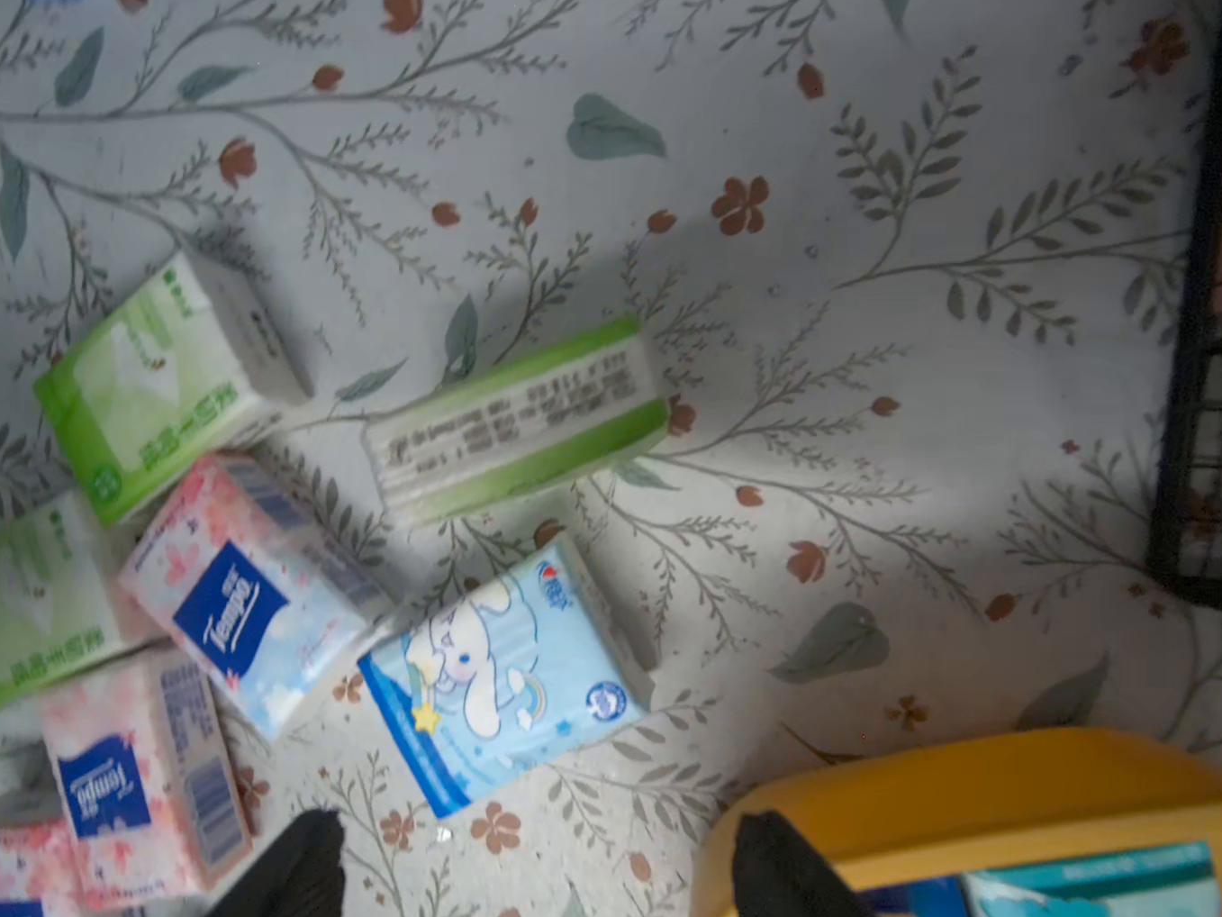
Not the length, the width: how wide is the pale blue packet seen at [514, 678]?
5 centimetres.
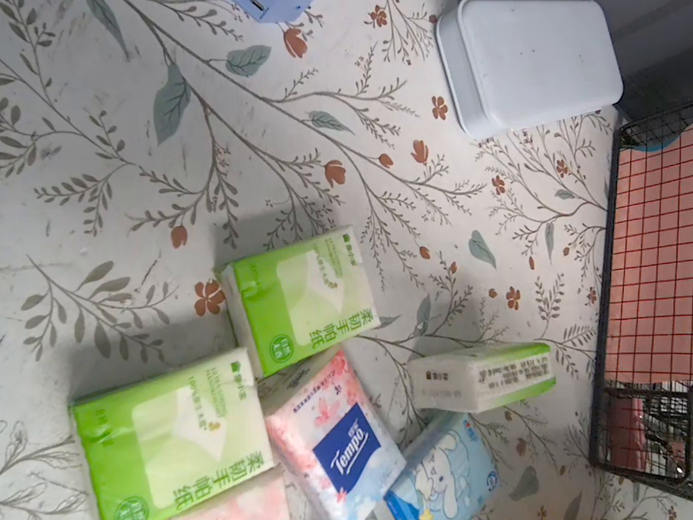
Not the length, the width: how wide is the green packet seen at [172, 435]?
7 centimetres.
